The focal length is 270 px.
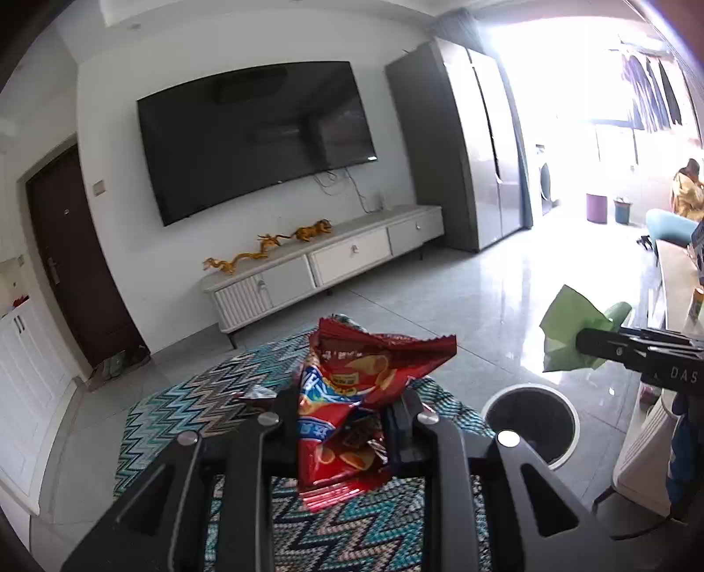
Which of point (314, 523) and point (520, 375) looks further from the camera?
point (520, 375)

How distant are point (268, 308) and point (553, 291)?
5.570 ft

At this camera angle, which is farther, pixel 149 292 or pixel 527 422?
pixel 149 292

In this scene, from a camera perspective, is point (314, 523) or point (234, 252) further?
point (234, 252)

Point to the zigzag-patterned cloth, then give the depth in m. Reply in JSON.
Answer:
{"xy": [185, 409], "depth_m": 0.418}

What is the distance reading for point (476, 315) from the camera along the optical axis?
4.169ft

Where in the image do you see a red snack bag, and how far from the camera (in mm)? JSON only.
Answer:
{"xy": [365, 374], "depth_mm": 102}

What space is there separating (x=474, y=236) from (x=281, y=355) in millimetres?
1856

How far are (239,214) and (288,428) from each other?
1712 mm

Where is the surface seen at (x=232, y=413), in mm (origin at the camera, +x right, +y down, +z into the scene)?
(-198, 200, 400)

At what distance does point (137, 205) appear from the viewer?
1198mm

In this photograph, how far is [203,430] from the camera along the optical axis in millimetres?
370

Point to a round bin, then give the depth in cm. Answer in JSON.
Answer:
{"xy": [530, 423], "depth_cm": 52.4}

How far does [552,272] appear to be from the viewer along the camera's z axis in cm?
142.2

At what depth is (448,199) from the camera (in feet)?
6.39

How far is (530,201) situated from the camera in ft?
6.95

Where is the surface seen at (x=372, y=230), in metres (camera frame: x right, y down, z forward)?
(0.164, -0.439, 1.767)

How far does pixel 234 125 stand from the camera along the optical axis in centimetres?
131.8

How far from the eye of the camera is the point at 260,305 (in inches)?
59.85

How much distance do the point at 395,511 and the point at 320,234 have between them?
1.69m
